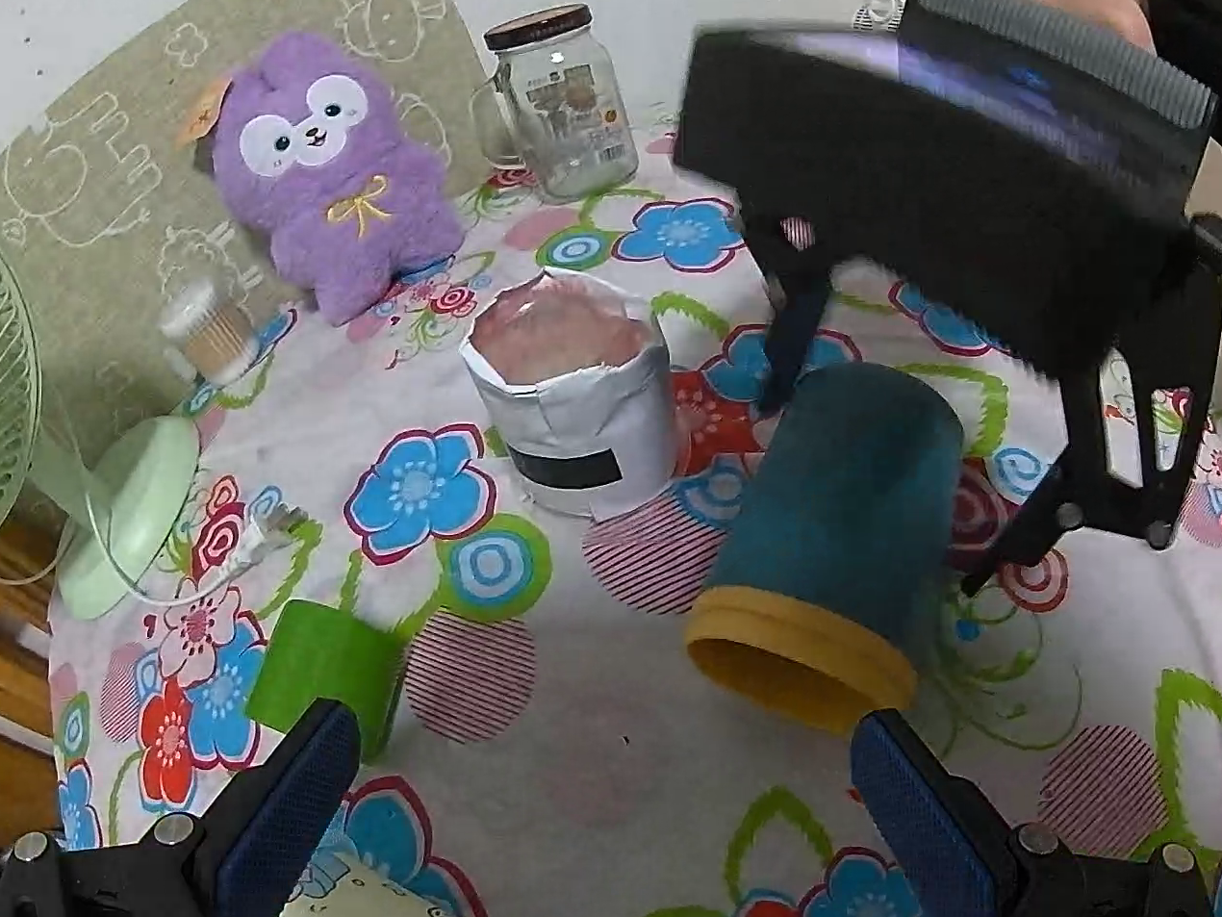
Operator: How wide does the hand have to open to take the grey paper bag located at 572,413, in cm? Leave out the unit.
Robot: 6.2
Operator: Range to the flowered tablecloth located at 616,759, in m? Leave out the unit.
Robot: 0.183
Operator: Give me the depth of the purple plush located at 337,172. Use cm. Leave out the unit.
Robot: 30.1
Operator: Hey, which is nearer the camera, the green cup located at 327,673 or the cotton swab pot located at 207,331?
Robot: green cup
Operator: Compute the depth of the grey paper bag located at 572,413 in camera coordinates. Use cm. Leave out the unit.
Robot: 18.0
